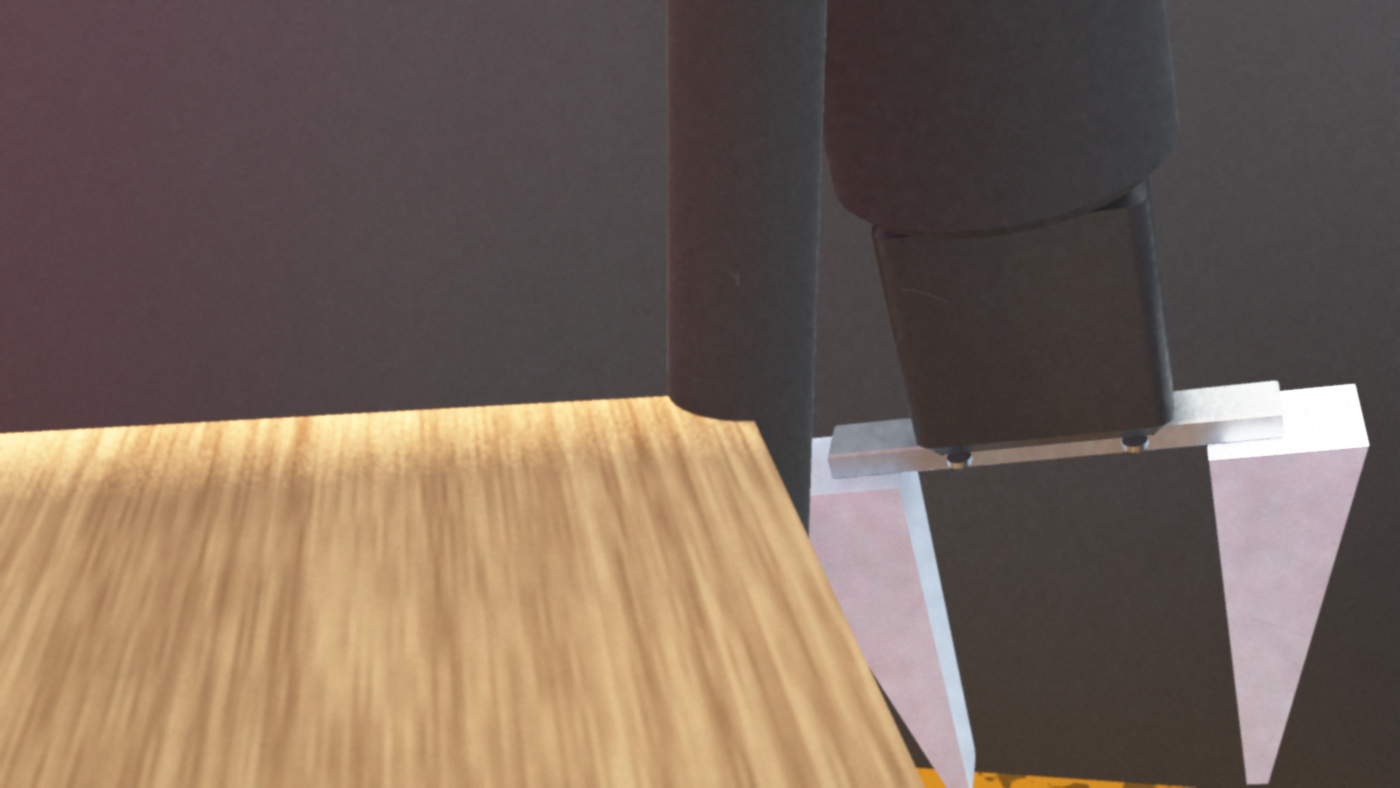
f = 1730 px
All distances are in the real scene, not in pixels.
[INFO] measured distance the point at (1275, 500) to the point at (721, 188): 157 mm
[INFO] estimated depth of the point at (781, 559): 205 mm
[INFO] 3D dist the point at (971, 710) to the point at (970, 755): 201 mm
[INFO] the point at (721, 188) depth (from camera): 230 mm
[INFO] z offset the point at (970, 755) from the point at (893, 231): 94 mm
